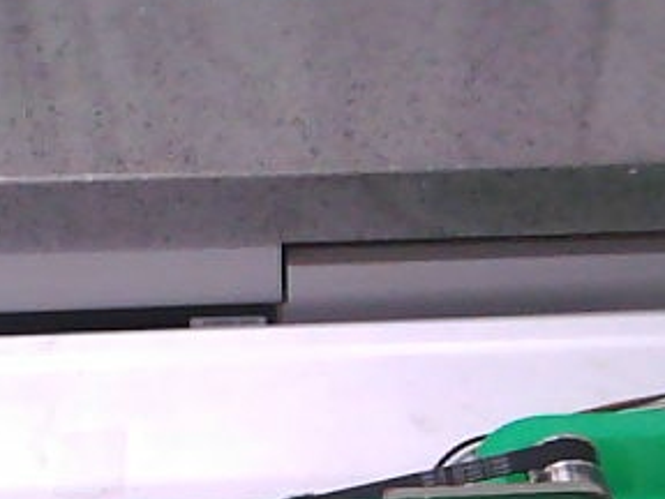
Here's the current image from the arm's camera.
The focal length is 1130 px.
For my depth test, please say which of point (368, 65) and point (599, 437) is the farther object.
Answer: point (368, 65)
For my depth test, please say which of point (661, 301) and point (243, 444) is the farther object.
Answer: point (661, 301)
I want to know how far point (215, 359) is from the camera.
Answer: about 544 millimetres
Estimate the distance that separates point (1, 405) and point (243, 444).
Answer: about 116 millimetres
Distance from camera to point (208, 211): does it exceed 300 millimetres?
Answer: yes
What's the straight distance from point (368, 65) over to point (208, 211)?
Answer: about 125 millimetres
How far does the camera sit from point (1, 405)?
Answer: about 515 millimetres
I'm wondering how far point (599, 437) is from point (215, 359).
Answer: about 183 millimetres
